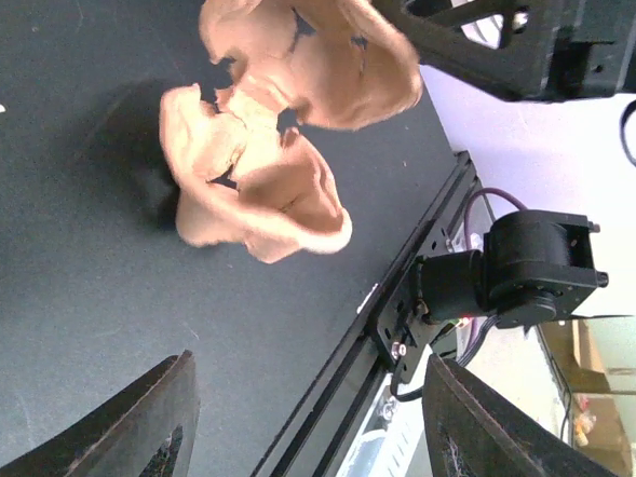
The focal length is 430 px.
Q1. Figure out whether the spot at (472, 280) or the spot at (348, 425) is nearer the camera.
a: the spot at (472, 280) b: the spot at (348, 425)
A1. b: the spot at (348, 425)

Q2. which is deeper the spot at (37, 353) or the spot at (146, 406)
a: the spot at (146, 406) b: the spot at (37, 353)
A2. b: the spot at (37, 353)

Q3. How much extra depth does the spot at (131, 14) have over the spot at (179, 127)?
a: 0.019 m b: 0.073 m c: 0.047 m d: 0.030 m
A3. c: 0.047 m

